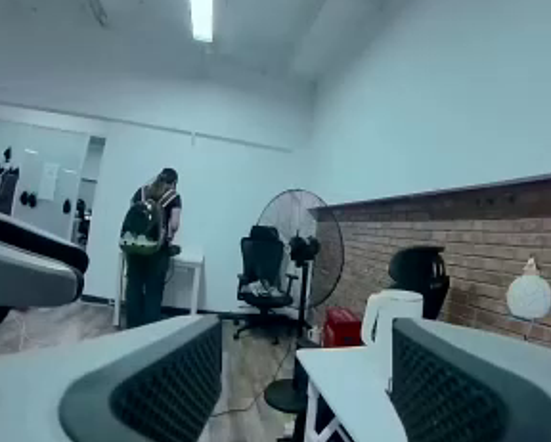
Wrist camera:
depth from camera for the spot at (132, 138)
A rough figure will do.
307 centimeters.

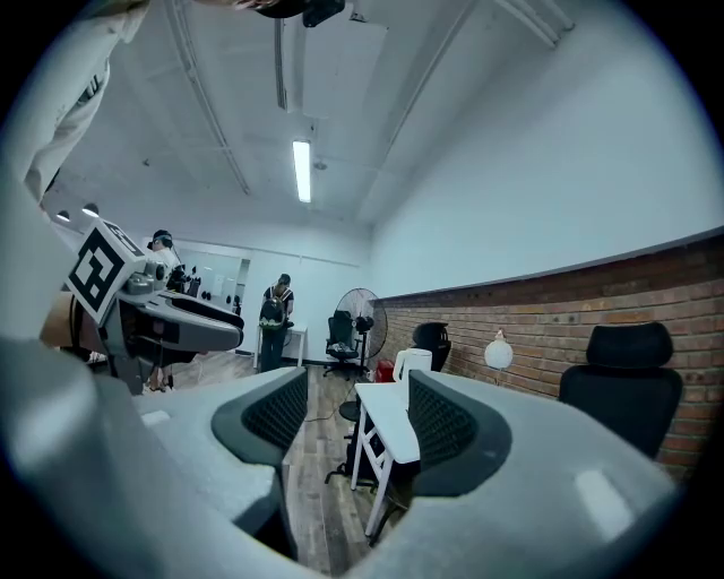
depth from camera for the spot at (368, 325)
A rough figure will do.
185 centimeters.

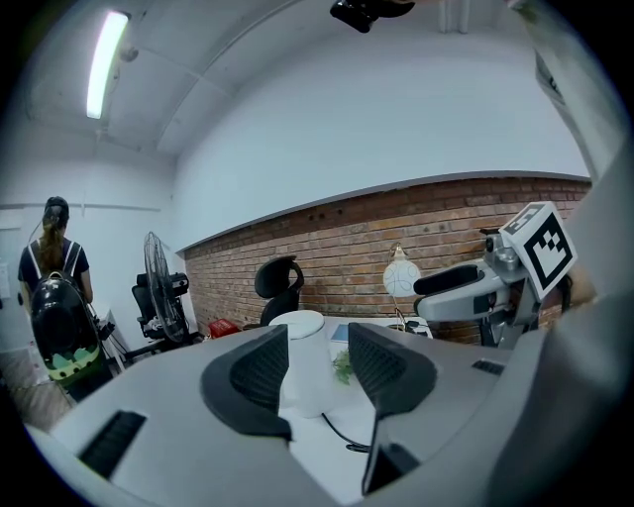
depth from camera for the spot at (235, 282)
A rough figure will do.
127 centimeters.

